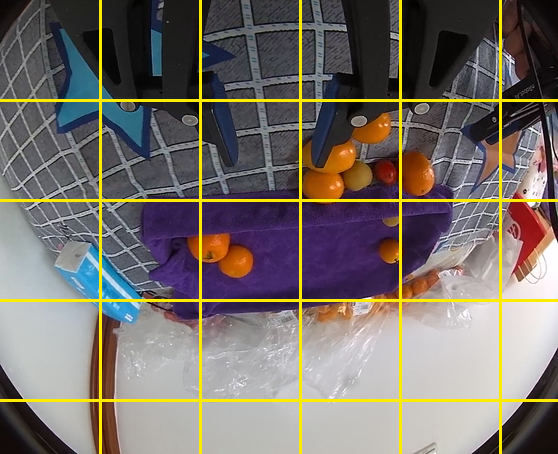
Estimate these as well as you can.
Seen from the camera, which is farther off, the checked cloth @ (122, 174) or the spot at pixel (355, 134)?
the checked cloth @ (122, 174)
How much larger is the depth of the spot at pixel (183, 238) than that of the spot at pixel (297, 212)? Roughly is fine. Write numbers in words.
four centimetres
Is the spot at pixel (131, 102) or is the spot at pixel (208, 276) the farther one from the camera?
the spot at pixel (208, 276)
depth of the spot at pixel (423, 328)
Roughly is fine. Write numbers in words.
forty-one centimetres
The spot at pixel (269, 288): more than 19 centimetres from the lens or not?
yes
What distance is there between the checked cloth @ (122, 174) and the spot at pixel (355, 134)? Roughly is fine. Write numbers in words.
twenty centimetres
